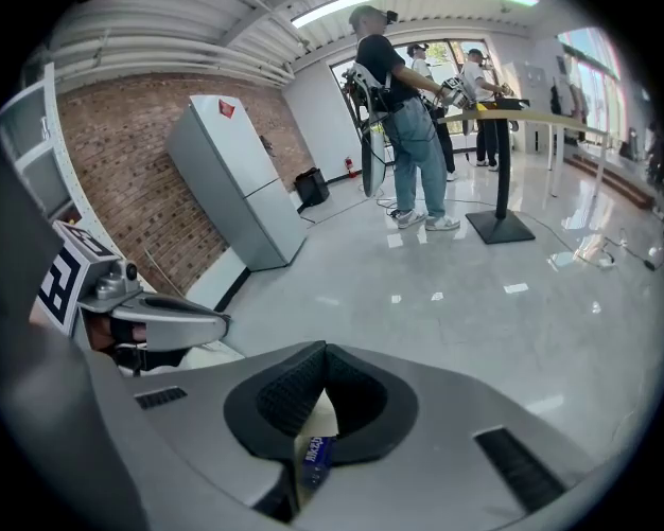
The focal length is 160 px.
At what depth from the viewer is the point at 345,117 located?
8.447 ft

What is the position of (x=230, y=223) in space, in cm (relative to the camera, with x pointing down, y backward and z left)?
(-34.9, -116.3, 83.3)

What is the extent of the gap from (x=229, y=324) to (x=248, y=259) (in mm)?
637

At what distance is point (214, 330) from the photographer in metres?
0.12

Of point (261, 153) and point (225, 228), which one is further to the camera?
point (225, 228)

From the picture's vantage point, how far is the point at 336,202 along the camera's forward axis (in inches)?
88.29

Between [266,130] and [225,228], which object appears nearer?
[225,228]

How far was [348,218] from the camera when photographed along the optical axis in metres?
1.67

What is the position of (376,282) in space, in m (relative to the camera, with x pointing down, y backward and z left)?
(0.096, -0.888, -0.249)

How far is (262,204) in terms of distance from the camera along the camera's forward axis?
3.652 ft

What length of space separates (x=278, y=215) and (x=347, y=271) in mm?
748

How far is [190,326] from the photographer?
0.10 meters

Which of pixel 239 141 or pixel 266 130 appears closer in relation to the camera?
pixel 239 141

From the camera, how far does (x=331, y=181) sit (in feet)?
11.66

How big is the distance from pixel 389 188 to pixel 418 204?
0.73 metres

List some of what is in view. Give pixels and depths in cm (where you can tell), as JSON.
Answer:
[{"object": "blue wrapper", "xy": [314, 458]}, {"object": "grey fridge", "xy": [231, 175], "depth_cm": 86.8}]

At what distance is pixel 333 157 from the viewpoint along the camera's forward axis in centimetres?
316.5

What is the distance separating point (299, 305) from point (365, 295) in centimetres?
41.2
